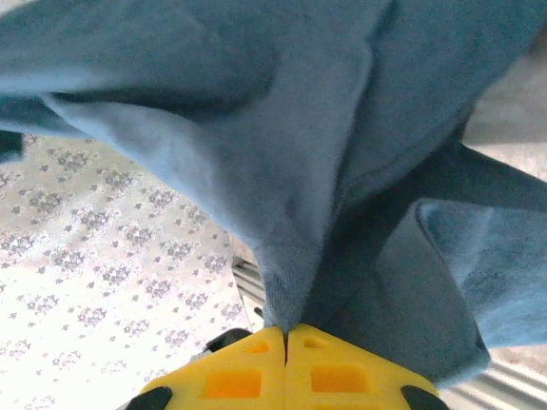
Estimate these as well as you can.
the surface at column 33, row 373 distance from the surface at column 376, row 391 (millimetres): 807
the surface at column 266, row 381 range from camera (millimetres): 66
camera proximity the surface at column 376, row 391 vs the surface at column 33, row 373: surface at column 376, row 391
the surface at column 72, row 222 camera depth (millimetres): 693
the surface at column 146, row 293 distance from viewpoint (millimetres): 758
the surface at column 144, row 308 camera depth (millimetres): 756
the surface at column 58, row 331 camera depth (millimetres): 690
